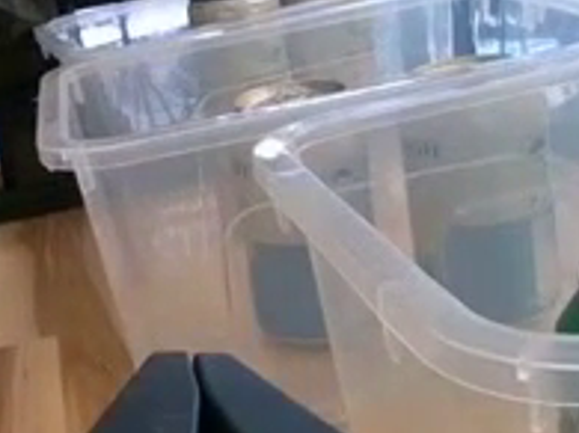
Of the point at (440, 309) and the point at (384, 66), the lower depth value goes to the point at (440, 309).
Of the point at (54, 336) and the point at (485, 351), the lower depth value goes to the point at (485, 351).
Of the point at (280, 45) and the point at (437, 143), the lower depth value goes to the point at (437, 143).
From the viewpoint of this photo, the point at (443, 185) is 36 centimeters away.
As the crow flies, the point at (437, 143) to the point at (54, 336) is 28 centimeters.
